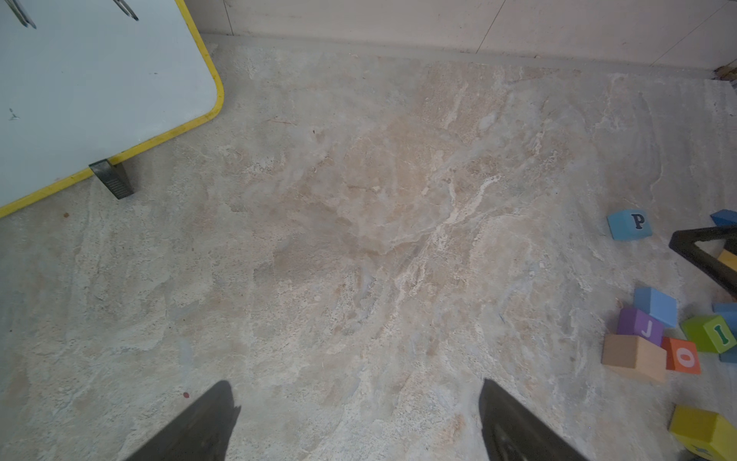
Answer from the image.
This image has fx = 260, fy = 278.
**If this image were rotated 180 degrees, which side of the gripper would the block at (x=633, y=357) be on, right or left?**
Left

**Would the cube at (x=651, y=301) have to move leftward in the picture to reach its centre?**
Yes

